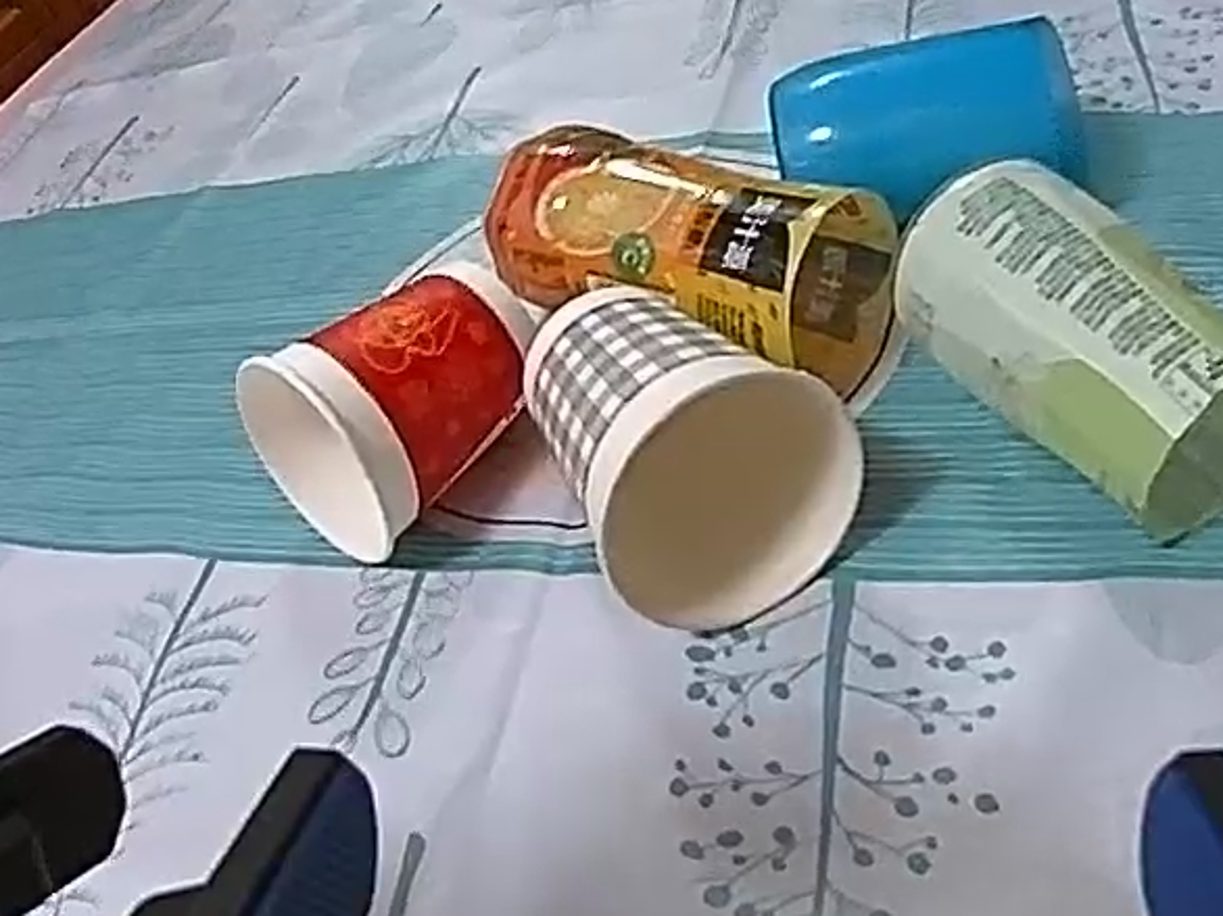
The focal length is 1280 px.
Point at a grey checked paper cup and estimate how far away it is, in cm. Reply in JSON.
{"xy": [683, 441], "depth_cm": 30.2}
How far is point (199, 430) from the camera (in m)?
0.440
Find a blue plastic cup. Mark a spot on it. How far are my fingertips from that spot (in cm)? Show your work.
Where the fingertips would meet: pixel (767, 780), depth ≈ 12.9 cm
Blue plastic cup: pixel (933, 117), depth ≈ 40.1 cm
Ahead = object depth - fingertip depth = 40.1 - 12.9 = 27.2 cm
Right of the fingertips ≈ 5.6 cm
Down from the fingertips ≈ -13.6 cm
Total distance = sqrt(ahead^2 + right^2 + down^2) = sqrt(27.2^2 + 5.6^2 + (-13.6)^2) = 30.9 cm
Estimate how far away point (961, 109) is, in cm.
39.9
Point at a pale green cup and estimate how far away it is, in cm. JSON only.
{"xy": [1100, 347], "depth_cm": 30.6}
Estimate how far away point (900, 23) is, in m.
0.556
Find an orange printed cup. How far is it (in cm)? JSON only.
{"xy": [693, 243], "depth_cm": 36.8}
